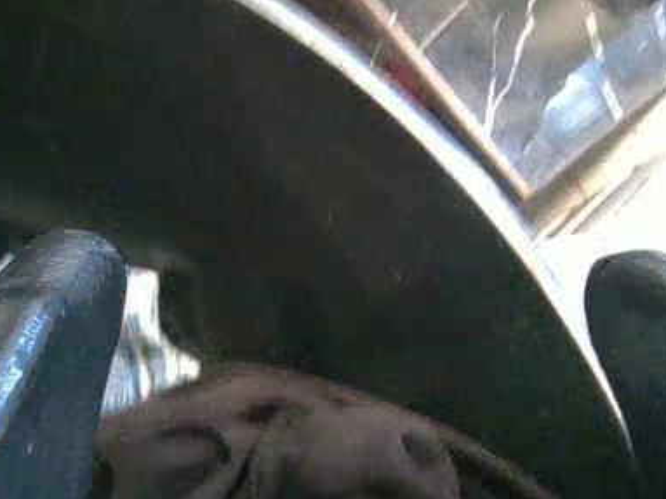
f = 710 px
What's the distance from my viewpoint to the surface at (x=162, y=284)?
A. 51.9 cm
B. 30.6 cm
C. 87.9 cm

B.

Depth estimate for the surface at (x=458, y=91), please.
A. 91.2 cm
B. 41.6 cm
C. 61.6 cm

B.

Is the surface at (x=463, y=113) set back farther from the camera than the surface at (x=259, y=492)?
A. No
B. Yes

B.

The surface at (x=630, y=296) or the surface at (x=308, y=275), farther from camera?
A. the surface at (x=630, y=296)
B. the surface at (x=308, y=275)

B.

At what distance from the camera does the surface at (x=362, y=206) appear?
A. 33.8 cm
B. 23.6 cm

B.

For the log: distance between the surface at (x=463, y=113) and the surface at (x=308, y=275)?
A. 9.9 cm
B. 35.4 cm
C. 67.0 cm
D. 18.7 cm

D.

